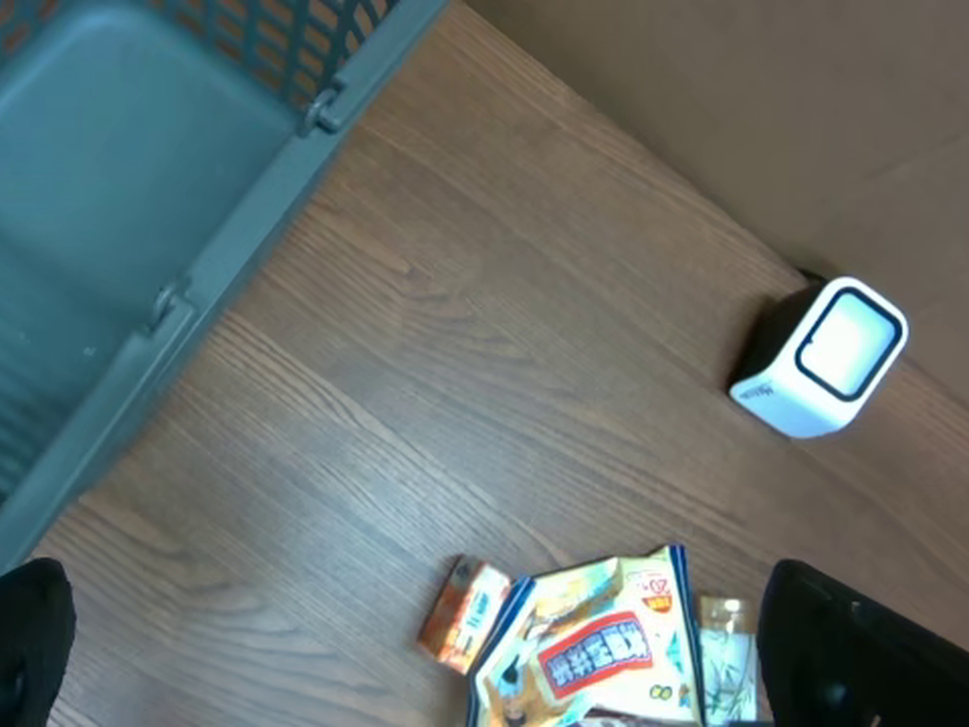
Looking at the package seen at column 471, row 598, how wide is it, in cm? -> 4.2 centimeters
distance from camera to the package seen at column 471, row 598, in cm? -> 47.9 centimeters
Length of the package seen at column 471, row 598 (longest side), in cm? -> 7.7 centimeters
